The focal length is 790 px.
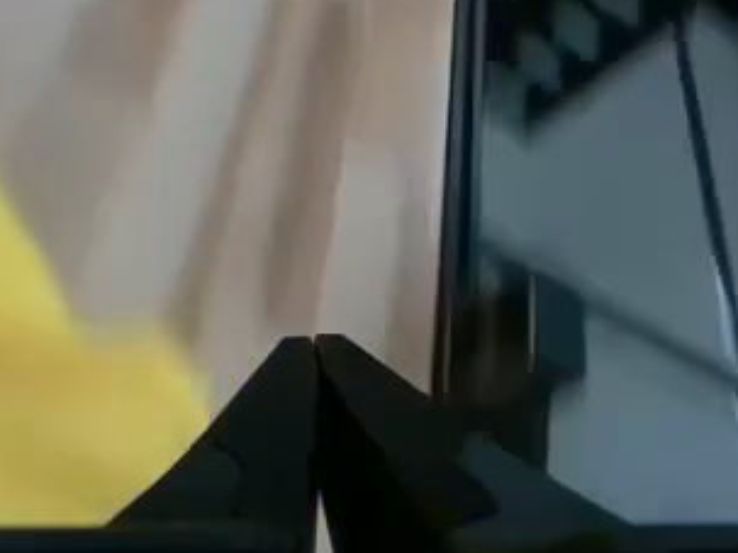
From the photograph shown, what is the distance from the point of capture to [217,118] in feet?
1.015

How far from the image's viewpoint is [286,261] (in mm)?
299

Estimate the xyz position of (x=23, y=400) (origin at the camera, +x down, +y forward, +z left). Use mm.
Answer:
(36, 218, 100)

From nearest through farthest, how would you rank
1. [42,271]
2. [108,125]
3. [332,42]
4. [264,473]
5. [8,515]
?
[264,473] < [8,515] < [42,271] < [108,125] < [332,42]

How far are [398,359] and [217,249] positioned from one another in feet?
0.271

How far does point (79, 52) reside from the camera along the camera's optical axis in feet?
0.924

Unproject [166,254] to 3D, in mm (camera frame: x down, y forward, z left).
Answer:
(-8, 268, 71)

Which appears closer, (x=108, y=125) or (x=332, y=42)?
(x=108, y=125)

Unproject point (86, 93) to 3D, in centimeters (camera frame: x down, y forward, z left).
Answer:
(-6.7, 27.6, 10.4)

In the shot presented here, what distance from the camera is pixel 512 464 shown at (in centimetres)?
7.2

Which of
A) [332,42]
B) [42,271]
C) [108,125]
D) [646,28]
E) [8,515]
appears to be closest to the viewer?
[8,515]

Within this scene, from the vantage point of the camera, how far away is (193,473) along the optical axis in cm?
6.6

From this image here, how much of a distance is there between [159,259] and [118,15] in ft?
0.357

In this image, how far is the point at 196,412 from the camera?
250 mm

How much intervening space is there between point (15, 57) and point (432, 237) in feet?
0.615

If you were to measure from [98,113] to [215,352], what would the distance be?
0.322 ft

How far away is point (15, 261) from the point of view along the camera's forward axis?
0.765ft

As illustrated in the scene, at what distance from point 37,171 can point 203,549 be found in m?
0.245

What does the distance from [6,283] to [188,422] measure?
0.072 meters

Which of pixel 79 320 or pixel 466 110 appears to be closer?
pixel 79 320

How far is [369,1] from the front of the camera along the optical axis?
0.404 metres

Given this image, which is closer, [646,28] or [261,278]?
[261,278]

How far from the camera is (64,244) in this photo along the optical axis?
0.246m
